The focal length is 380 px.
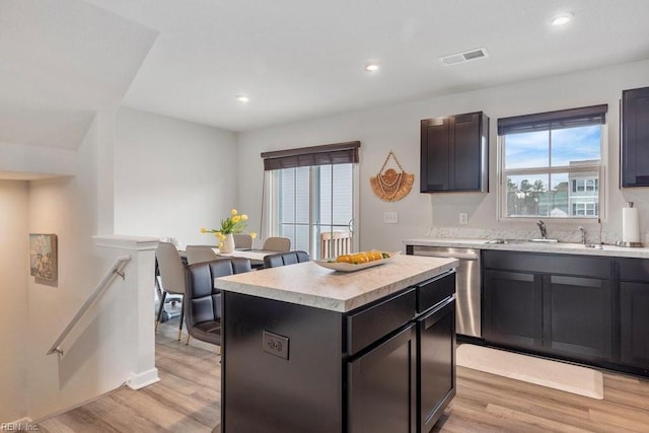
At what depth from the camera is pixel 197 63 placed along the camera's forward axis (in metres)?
3.37

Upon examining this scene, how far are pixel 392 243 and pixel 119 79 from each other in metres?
3.27

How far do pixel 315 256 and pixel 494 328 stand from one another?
2641 mm

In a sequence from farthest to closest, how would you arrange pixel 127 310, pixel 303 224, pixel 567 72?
pixel 303 224 → pixel 567 72 → pixel 127 310

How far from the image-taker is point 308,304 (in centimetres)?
139

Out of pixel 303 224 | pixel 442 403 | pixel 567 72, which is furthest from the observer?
pixel 303 224

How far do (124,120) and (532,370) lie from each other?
5.00 m

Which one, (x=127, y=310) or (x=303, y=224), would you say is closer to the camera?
(x=127, y=310)

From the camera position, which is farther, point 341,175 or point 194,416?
point 341,175

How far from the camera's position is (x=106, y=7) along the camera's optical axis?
8.12 feet

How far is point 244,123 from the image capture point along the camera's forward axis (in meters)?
5.59

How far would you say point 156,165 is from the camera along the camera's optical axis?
16.5ft

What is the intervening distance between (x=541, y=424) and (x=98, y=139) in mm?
3935

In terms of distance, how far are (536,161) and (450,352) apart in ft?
8.10

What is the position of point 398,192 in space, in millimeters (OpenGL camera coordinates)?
(878, 290, -4586)

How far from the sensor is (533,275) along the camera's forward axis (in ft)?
10.6

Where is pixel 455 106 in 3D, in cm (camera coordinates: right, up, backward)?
(143, 120, -420)

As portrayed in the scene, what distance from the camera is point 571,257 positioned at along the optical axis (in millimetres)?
3061

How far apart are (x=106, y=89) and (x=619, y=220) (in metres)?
4.53

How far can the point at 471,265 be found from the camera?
3537 mm

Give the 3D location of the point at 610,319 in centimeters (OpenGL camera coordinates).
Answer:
(218, -79, -293)

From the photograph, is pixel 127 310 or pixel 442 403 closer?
pixel 442 403

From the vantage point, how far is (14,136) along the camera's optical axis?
322 centimetres
